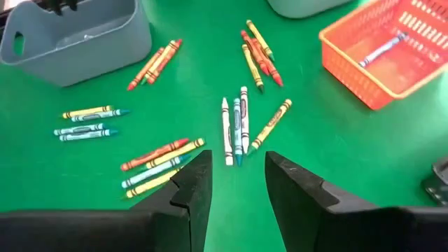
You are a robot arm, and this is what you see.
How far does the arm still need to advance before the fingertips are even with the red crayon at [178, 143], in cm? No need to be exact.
About 17 cm
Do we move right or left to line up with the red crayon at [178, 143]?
Left
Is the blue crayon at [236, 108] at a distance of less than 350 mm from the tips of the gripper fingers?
Yes
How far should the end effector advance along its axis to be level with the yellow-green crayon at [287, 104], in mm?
About 186 mm
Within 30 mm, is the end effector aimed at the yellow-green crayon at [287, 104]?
No
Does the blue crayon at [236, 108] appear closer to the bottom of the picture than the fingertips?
No
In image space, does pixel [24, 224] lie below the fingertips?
Yes
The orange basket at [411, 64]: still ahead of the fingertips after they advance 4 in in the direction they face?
Yes
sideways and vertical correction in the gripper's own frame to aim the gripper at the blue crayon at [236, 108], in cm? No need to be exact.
Right: 1 cm and down: 3 cm
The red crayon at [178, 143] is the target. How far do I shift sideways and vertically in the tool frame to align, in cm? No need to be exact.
Left: 7 cm and down: 7 cm
